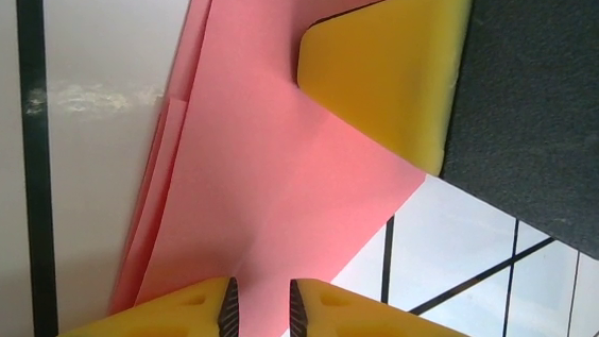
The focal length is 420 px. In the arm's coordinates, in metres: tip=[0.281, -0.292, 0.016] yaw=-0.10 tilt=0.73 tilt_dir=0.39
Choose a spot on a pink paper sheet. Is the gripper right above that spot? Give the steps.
Pink paper sheet: pixel (281, 189)
Spot straight below the gripper: (241, 283)
Error right in the picture ≈ 0.012 m
Error up in the picture ≈ 0.021 m
Picture right, in the arm's axes = (cos(yaw), sin(yaw)) = (cos(-0.10), sin(-0.10)) = (0.995, -0.100)
Picture up, in the arm's axes = (-sin(yaw), cos(yaw)) = (0.100, 0.995)
Move = error right × picture right + error up × picture up = 0.012 × (0.995, -0.100) + 0.021 × (0.100, 0.995) = (0.014, 0.020) m
Goal = tip + move = (0.281, -0.292) + (0.014, 0.020) = (0.295, -0.272) m
Length of the move = √(0.014² + 0.020²) = 0.024 m
Lined up (within 0.02 m)? 0.024 ≥ 0.02, so no
